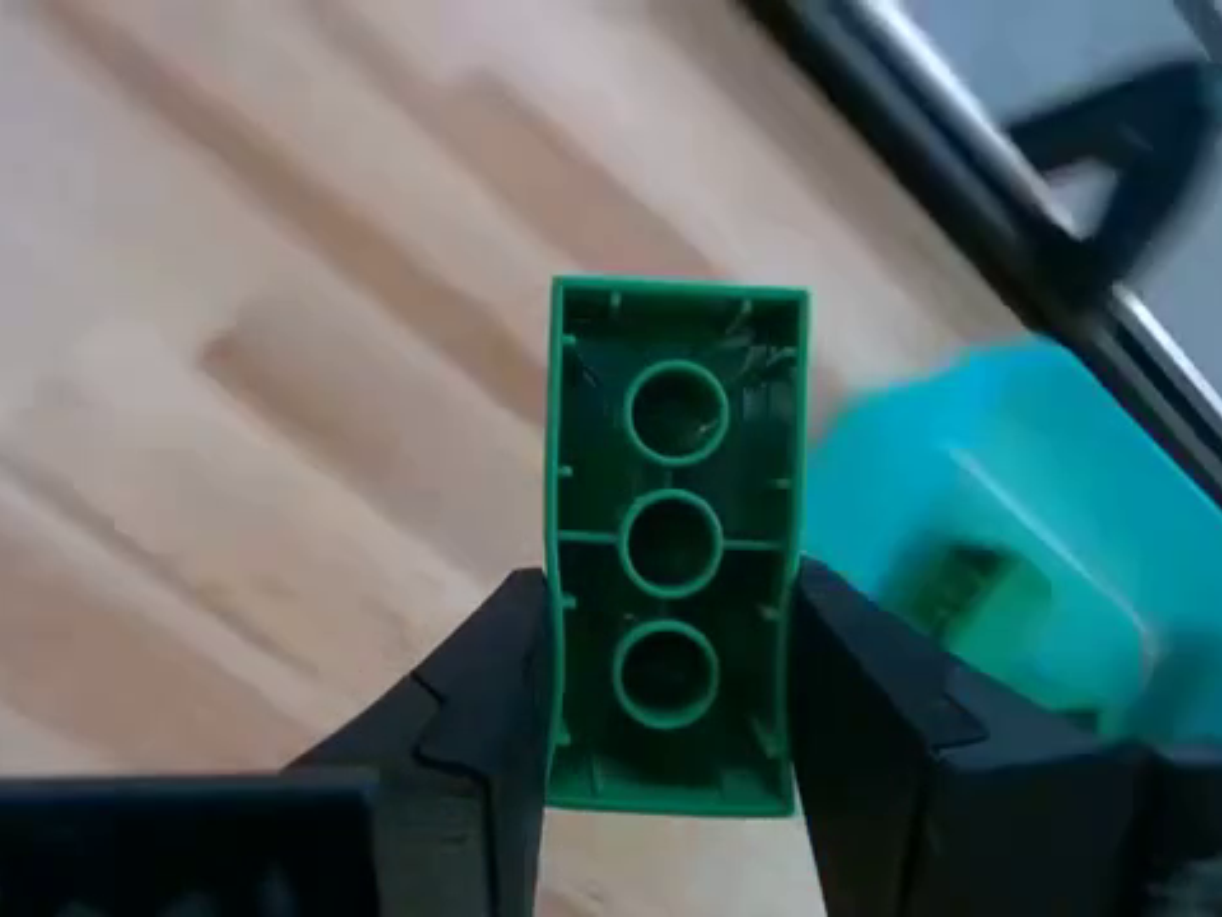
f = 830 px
<question>teleop here, will the green block near (678, 352) fit between the pads at 0.06 m open? Write 1 for yes and 0 for no.</question>
<answer>1</answer>
<question>What distance separates the green block near (678, 352) from the camera, in metres? A rough figure will do.</question>
<answer>0.10 m.</answer>
<question>wondering how long the green block near (678, 352) is
(in metres) A rough figure will do.</question>
<answer>0.06 m.</answer>
